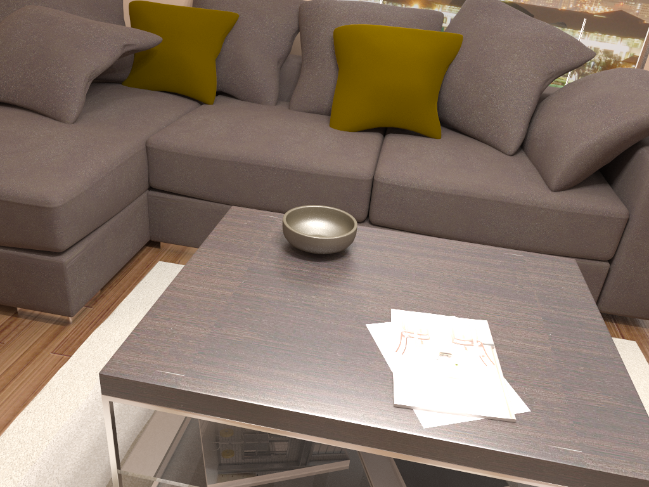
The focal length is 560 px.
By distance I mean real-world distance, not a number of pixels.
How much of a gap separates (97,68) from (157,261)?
34.9 inches

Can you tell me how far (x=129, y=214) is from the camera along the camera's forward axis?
2.40 m

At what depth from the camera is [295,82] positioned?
10.4 ft

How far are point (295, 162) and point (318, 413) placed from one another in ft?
4.70

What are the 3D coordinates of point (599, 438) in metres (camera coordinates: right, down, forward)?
(0.53, 0.38, 1.09)

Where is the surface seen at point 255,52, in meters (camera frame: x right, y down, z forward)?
(-0.37, -1.03, 3.03)

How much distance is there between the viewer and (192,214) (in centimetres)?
254

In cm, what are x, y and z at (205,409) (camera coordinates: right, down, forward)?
(-24, 33, 112)

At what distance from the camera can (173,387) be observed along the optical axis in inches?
43.6

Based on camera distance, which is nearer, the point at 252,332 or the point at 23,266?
the point at 252,332

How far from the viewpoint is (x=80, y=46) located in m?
2.46

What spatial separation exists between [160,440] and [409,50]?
81.8 inches

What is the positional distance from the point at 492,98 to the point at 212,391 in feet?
6.68

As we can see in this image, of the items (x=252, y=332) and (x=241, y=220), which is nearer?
(x=252, y=332)

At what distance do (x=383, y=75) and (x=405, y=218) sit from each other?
745 millimetres

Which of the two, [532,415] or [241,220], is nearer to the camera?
[532,415]

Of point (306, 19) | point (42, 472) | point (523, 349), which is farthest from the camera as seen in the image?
point (306, 19)

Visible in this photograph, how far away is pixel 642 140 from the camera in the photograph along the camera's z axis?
2.32 m

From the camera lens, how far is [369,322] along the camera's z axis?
1.36 metres

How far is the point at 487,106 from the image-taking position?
2.62 meters

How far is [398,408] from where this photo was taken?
3.64ft

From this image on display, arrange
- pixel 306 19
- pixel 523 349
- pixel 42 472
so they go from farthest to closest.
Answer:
pixel 306 19 > pixel 42 472 > pixel 523 349

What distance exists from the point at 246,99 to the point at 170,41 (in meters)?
0.48
